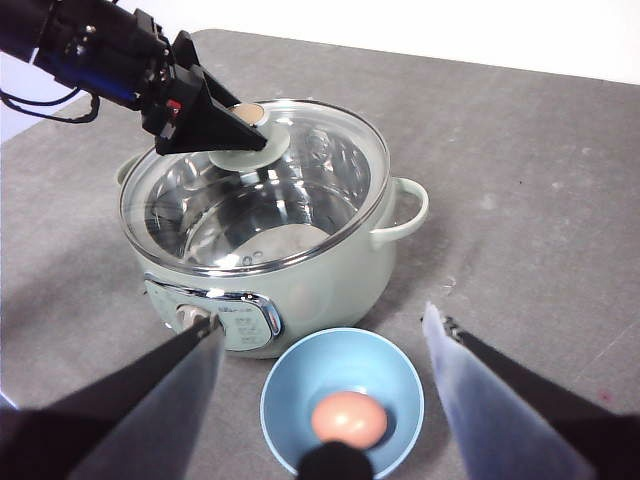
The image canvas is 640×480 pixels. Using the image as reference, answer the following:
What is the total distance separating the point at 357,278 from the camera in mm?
372

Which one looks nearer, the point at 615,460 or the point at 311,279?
the point at 615,460

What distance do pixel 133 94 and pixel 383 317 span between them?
0.289 metres

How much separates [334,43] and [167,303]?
0.706 meters

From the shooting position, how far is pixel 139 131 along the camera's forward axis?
74.0 cm

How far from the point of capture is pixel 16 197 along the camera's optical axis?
2.127ft

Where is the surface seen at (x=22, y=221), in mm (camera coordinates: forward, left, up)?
(607, 410, 23)

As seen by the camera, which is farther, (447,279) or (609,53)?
(609,53)

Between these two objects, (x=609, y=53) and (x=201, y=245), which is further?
(x=609, y=53)

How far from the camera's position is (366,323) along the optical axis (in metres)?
0.440

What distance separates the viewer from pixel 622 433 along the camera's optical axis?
61 millimetres

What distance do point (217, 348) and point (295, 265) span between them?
20.9 cm

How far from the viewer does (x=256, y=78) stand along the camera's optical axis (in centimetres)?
82.7

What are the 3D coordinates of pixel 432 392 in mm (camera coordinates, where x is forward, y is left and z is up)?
(386, -89, -131)

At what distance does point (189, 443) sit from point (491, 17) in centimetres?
77.5

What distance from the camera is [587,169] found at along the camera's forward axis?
0.555 m

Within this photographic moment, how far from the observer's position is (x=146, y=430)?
0.280ft

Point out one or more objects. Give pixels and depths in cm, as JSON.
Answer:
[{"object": "smooth brownish egg", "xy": [349, 418], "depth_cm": 34.2}, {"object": "plate", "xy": [286, 401], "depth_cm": 35.9}]
